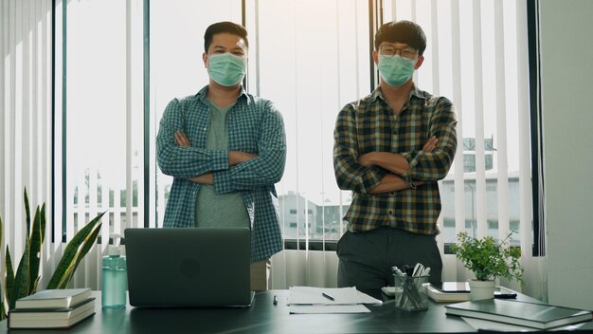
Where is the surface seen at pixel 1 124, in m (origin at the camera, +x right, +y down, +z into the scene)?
(-2.08, -0.30, 4.03)

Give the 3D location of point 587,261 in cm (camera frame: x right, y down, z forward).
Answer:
(137, 44, 268)

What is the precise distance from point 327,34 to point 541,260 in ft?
5.65

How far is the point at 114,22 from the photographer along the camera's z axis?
3990 millimetres

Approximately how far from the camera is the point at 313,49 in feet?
11.3

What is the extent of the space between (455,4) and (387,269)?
64.7 inches

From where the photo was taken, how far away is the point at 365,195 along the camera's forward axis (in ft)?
7.66

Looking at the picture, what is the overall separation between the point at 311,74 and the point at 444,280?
1.41 metres

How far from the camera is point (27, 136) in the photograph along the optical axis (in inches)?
159

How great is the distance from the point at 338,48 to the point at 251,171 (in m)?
1.27

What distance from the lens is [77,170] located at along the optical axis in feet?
13.2

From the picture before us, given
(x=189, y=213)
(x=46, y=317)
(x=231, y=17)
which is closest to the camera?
(x=46, y=317)

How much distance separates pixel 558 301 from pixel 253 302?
5.68ft

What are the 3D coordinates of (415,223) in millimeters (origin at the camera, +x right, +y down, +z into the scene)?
(467, 222, 2242)

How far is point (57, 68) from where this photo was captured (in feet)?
13.4

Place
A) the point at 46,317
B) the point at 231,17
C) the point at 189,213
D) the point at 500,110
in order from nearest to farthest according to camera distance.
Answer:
1. the point at 46,317
2. the point at 189,213
3. the point at 500,110
4. the point at 231,17

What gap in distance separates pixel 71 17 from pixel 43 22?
20cm

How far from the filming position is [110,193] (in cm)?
396

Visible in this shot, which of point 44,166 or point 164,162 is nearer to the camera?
point 164,162

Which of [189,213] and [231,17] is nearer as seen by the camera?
[189,213]

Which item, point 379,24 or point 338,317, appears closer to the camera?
point 338,317

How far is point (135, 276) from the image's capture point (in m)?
1.58

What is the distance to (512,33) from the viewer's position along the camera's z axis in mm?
2990
